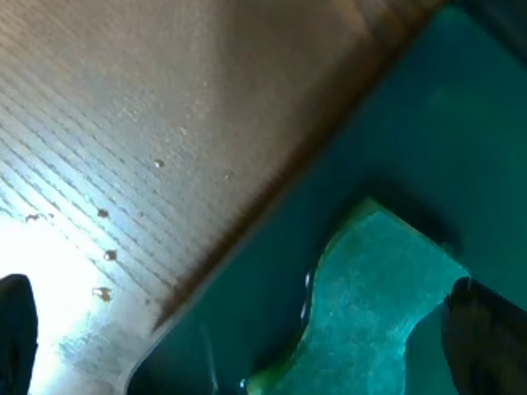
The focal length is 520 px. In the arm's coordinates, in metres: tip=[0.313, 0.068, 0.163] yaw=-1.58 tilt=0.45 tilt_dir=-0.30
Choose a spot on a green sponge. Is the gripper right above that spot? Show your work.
Green sponge: pixel (387, 274)
Going straight down, the gripper lands at: (190, 178)
Offset right in the image ≈ 0.095 m
Offset up in the image ≈ -0.044 m
Image right, in the arm's axes = (cos(yaw), sin(yaw)) = (cos(-1.58), sin(-1.58)) = (-0.009, -1.000)
Image up, in the arm's axes = (-sin(yaw), cos(yaw)) = (1.000, -0.009)
Move = offset right × image right + offset up × image up = 0.095 × (-0.009, -1.000) + (-0.044) × (1.000, -0.009) = (-0.045, -0.095) m
Goal = tip + move = (0.313, 0.068) + (-0.045, -0.095) = (0.268, -0.027) m
Distance to move = √((-0.045)² + (-0.095)²) = 0.105 m
Lined up (within 0.02 m)? 0.105 ≥ 0.02, so no
